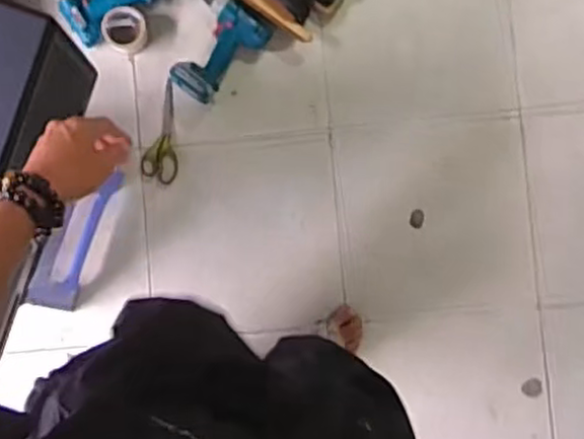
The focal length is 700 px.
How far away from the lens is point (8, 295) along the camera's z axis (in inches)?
41.24

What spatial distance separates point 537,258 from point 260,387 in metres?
1.047

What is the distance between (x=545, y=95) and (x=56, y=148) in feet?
3.776

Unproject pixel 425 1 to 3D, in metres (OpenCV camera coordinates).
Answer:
(0.275, -0.452, 1.465)

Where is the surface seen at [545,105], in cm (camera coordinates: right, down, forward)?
(52.5, -23.6, 148.6)

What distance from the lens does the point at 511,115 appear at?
1476 millimetres

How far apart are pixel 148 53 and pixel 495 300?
2.848 ft

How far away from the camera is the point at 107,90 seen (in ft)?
4.579

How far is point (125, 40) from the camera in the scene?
1.393 meters

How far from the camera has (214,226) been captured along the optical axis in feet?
4.691

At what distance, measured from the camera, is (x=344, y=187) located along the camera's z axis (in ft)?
4.749

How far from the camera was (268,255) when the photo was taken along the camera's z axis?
1428 mm

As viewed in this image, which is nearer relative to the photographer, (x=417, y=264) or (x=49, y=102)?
(x=49, y=102)

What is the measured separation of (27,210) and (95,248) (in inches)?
34.39

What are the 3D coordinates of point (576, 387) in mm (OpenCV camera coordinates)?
(573, 340, 1468)

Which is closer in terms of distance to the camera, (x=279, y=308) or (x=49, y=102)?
(x=49, y=102)

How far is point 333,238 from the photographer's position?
4.725 ft

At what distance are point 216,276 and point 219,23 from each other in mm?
508

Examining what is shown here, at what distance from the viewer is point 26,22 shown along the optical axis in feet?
2.980

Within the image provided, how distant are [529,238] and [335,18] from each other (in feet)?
1.978
